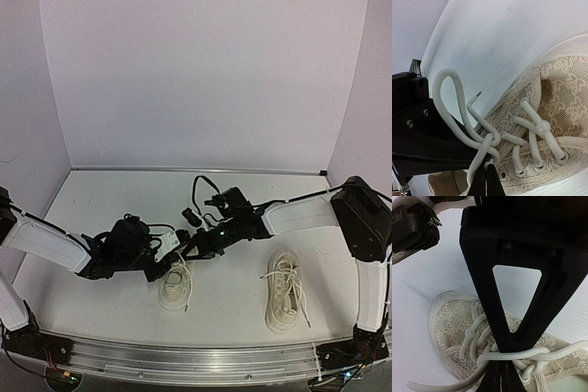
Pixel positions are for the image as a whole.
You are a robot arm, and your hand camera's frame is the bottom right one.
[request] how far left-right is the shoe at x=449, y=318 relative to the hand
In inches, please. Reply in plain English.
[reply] With respect to the gripper tips, the lateral displacement of the shoe at x=449, y=318 is 2.4in left.
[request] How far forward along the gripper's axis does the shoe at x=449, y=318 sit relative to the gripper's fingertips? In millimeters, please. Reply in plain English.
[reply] Looking down the gripper's axis, the fingertips are behind the shoe at x=449, y=318 by 58mm.
